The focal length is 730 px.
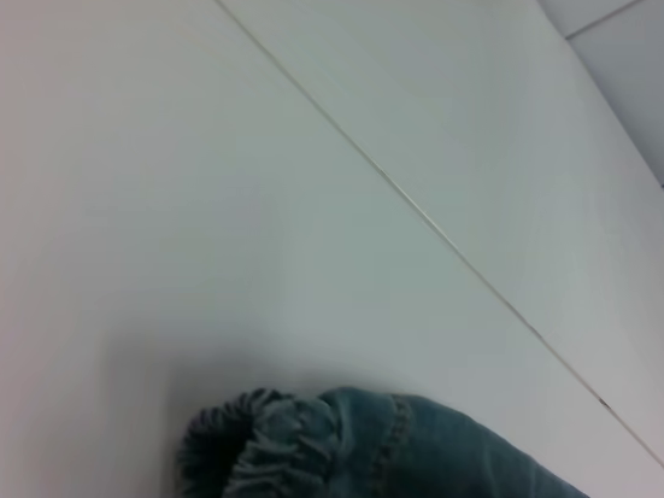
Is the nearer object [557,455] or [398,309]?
[398,309]

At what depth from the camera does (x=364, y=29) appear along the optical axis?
1.513ft

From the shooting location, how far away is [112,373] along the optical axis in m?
0.217

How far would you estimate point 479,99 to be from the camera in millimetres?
598

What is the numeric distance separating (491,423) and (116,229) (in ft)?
0.823

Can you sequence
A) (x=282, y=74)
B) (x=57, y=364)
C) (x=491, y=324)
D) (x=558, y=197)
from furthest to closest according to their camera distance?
(x=558, y=197) → (x=491, y=324) → (x=282, y=74) → (x=57, y=364)

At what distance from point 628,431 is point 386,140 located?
0.334 m

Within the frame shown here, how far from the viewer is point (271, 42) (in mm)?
363

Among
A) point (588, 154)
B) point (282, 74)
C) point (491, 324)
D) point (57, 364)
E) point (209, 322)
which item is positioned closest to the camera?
point (57, 364)

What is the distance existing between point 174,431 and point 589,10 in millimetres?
876

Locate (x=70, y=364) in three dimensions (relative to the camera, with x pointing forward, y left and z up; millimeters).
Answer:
(207, 74, -33)

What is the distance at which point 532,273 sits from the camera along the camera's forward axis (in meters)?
0.548

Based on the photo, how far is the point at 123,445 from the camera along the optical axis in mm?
212

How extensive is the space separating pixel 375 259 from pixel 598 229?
458 mm

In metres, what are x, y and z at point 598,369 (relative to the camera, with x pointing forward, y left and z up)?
(0.591, -0.208, -0.095)

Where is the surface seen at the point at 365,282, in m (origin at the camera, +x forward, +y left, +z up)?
(0.352, -0.016, -0.016)

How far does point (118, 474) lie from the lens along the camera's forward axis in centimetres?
20.7

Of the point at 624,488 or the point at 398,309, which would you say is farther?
the point at 624,488

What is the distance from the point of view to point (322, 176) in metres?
0.355

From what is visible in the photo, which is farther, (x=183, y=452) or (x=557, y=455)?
(x=557, y=455)

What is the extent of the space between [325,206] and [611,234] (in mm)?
533

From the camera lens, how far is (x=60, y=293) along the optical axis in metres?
0.212

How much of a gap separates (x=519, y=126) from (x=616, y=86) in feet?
1.481
